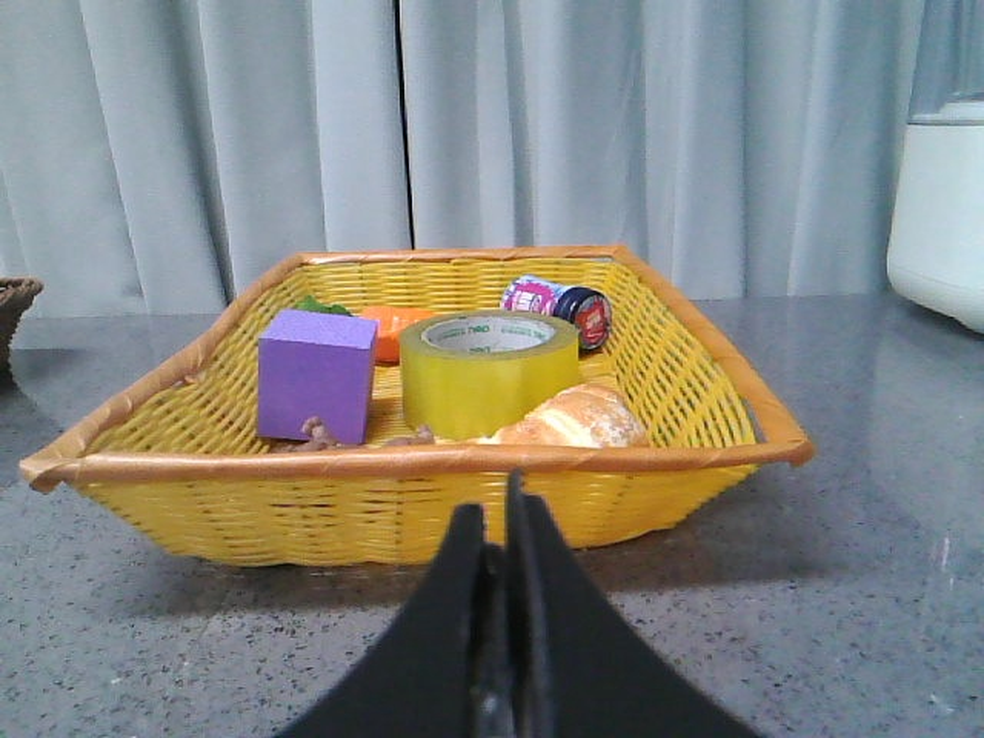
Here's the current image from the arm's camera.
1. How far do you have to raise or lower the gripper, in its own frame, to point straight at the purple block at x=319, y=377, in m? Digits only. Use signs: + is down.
0.089
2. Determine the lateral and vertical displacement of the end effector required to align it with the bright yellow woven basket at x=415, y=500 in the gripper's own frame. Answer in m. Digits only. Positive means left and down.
[0.030, 0.079]
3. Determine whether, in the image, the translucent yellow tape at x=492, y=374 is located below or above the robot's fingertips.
above
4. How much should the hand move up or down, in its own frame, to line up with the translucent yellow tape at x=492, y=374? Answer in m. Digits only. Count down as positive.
0.086
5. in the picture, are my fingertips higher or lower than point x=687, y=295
lower
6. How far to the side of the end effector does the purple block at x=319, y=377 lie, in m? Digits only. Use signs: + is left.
0.098
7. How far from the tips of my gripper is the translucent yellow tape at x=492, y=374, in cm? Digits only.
29.7
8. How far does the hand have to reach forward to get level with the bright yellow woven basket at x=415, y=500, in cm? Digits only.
14.5
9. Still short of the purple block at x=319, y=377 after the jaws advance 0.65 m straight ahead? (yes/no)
no
